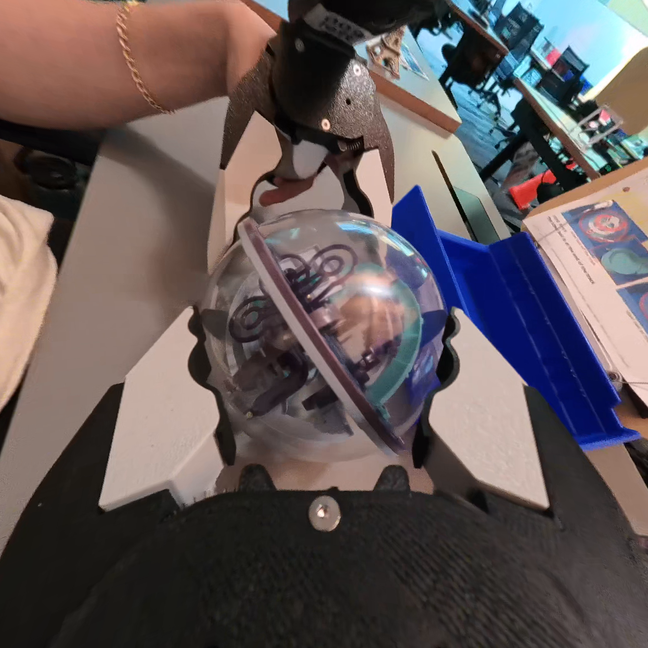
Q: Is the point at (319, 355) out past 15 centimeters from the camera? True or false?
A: False
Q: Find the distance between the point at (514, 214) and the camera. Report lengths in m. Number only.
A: 2.933
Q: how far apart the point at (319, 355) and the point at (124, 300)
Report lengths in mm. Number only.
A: 193
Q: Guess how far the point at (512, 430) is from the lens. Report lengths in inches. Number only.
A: 2.7
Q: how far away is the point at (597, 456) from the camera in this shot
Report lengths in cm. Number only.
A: 40.8
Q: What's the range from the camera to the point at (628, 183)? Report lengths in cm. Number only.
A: 36.0
